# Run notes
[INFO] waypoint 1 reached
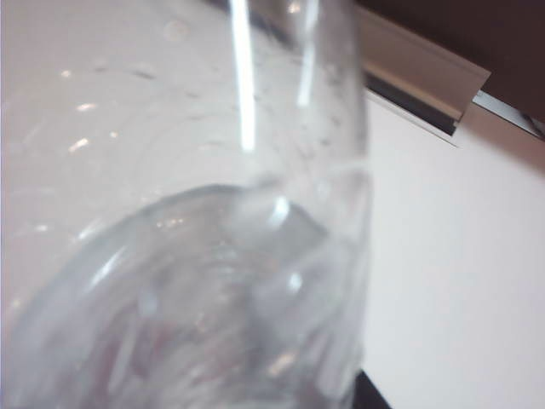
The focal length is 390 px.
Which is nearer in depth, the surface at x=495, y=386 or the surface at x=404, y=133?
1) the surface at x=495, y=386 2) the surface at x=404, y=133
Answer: 1
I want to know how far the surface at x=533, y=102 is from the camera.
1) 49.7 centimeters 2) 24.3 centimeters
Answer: 1
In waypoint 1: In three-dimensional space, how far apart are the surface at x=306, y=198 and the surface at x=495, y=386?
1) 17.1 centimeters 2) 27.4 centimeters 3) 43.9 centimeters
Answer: 1
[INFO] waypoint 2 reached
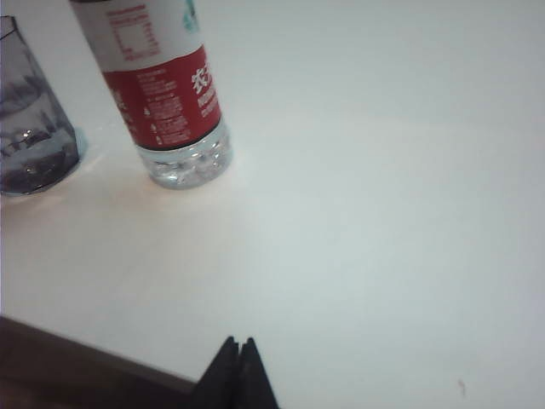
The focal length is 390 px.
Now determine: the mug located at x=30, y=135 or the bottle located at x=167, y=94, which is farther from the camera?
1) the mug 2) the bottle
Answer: 1
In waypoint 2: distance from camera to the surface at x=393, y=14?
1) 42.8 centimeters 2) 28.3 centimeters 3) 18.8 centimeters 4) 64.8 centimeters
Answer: 1
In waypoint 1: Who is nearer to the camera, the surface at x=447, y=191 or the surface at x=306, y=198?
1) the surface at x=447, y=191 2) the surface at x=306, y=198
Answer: 2
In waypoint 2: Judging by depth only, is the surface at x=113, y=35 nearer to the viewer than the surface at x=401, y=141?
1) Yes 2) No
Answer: 1
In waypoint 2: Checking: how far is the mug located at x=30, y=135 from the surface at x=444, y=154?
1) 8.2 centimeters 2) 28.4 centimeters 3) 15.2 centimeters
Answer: 2
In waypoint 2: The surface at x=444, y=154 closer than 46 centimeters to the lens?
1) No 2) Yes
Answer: 2
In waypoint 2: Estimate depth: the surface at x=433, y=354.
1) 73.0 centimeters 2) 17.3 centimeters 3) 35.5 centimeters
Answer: 2
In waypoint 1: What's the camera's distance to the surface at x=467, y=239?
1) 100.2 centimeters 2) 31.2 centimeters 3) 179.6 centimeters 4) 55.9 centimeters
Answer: 2
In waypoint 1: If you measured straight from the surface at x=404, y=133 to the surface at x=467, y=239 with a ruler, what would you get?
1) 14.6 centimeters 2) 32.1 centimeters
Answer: 1
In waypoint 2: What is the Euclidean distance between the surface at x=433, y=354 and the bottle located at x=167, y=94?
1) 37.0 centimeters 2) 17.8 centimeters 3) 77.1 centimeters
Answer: 2
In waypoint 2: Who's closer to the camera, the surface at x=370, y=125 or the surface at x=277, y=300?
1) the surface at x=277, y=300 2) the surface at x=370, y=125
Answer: 1
